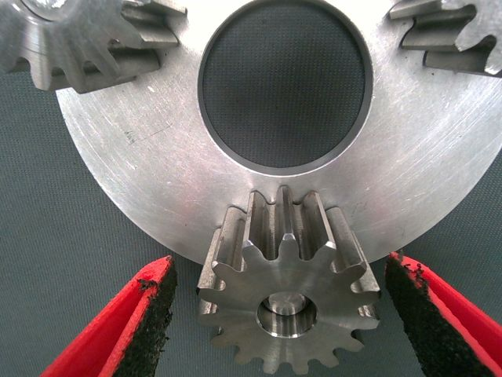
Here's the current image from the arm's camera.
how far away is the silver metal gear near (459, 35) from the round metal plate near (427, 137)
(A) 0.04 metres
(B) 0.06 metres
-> (A)
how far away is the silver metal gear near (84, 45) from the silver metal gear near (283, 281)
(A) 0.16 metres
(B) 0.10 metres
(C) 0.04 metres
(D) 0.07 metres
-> (D)
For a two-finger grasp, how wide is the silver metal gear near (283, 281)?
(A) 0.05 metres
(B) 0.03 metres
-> (A)
